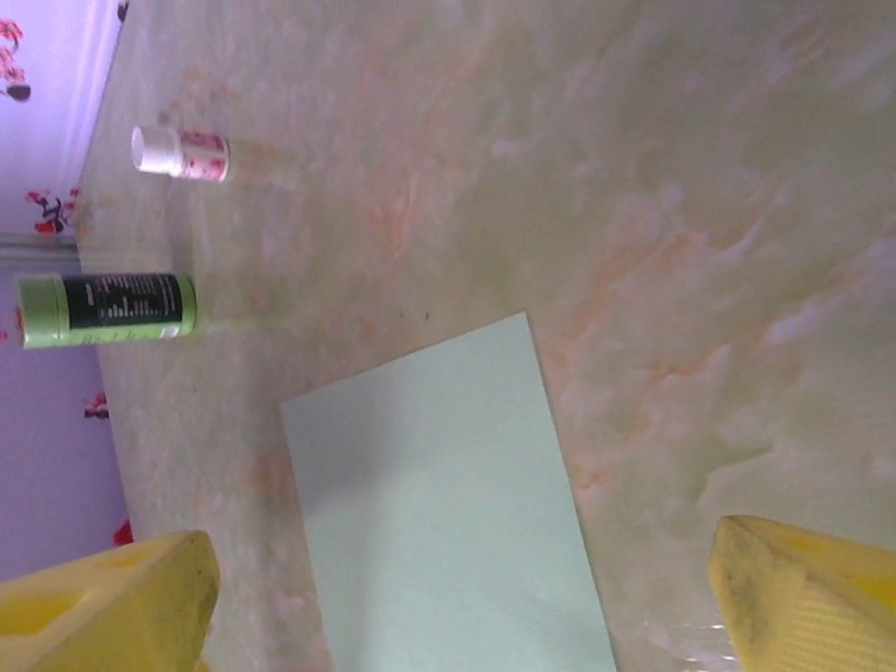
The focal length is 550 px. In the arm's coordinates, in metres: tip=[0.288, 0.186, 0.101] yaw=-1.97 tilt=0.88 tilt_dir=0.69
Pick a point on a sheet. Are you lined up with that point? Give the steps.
Sheet: at (436, 506)
Where the gripper would land if lowered vertically: (693, 446)
Error right in the picture ≈ -0.109 m
Error up in the picture ≈ -0.045 m
Picture right, in the arm's axes = (cos(yaw), sin(yaw)) = (cos(-1.97), sin(-1.97)) = (-0.389, -0.921)
Picture up, in the arm's axes = (-sin(yaw), cos(yaw)) = (0.921, -0.389)
Move = error right × picture right + error up × picture up = -0.109 × (-0.389, -0.921) + (-0.045) × (0.921, -0.389) = (0.001, 0.118) m
New position = tip + move = (0.288, 0.186) + (0.001, 0.118) = (0.289, 0.304) m
Distance to move = √(0.001² + 0.118²) = 0.118 m
Lined up (within 0.02 m)? 0.118 ≥ 0.02, so no
